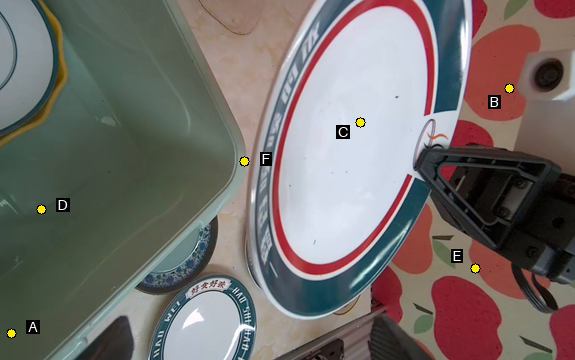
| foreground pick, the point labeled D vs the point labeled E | The point labeled D |
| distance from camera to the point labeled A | 18cm |
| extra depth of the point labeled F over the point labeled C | 10cm |
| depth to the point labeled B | 66cm |
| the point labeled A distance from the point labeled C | 26cm |
